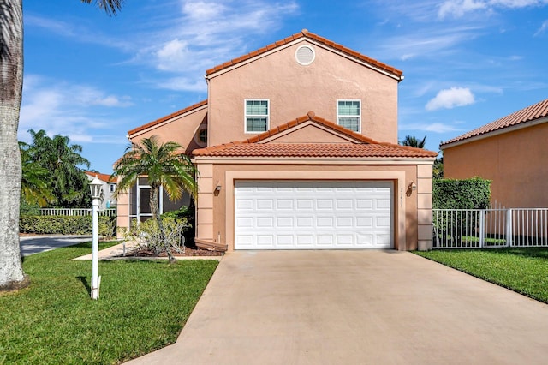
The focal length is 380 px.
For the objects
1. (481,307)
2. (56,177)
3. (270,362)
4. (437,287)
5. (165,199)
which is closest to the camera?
(270,362)

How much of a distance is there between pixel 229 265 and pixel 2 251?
5299 mm

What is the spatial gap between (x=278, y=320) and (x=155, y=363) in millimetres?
2161

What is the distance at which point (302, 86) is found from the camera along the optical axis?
1666 centimetres

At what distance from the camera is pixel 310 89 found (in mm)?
16625

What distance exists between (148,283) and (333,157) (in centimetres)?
744

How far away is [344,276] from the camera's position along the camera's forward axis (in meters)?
9.34

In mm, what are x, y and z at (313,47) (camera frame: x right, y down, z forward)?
(1737, -5884, 16797)

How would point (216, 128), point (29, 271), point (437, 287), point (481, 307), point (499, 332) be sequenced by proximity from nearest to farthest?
1. point (499, 332)
2. point (481, 307)
3. point (437, 287)
4. point (29, 271)
5. point (216, 128)

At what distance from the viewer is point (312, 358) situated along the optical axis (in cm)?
477

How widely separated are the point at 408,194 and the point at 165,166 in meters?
8.15

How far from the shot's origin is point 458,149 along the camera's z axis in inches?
881

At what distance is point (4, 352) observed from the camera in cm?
493

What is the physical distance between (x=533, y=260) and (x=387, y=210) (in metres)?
4.48

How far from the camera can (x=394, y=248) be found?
532 inches

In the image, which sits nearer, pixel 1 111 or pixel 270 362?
pixel 270 362

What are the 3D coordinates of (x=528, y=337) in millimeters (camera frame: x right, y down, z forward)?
(3601, 2185, 5441)

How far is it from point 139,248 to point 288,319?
26.2ft

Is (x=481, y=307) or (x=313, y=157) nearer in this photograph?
(x=481, y=307)

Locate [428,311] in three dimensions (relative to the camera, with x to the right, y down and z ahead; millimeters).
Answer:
(2649, 2209, 6598)

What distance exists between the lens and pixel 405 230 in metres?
13.3

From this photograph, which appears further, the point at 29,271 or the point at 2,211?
the point at 29,271

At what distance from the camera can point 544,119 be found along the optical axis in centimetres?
1623
